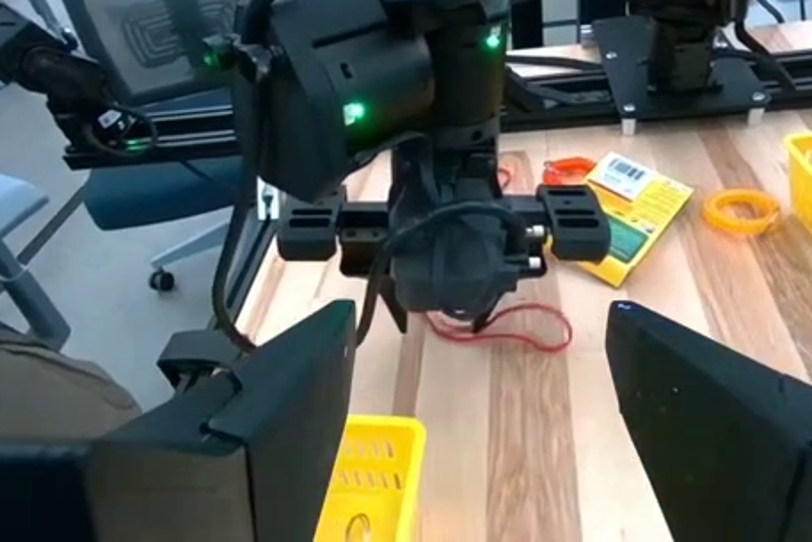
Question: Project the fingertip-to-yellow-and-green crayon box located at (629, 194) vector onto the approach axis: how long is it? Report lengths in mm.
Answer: I'd say 318 mm.

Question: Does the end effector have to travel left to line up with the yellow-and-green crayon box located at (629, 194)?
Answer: No

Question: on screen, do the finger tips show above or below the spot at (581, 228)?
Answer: In the image, the finger tips are below the spot at (581, 228).

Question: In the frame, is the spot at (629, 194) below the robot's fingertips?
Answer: No.

